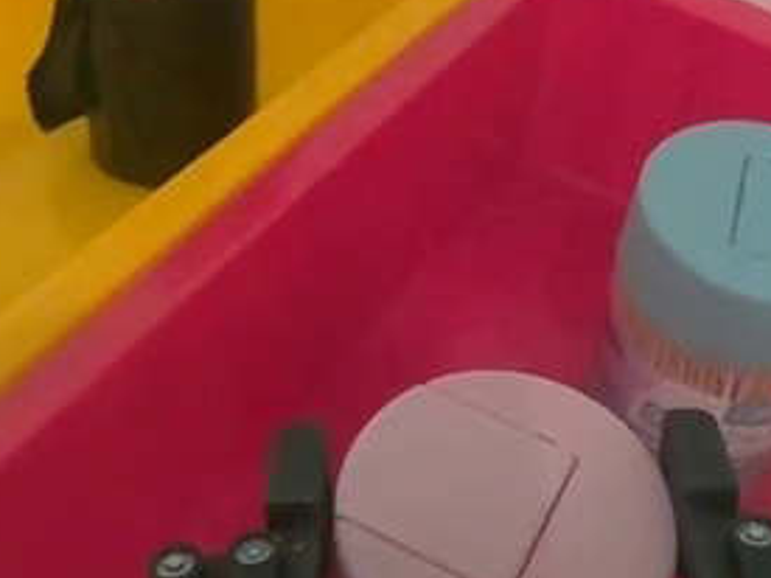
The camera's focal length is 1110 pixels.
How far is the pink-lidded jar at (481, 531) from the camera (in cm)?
16.0
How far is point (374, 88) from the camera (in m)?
0.238
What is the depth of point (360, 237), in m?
0.246
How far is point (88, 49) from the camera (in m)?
0.268
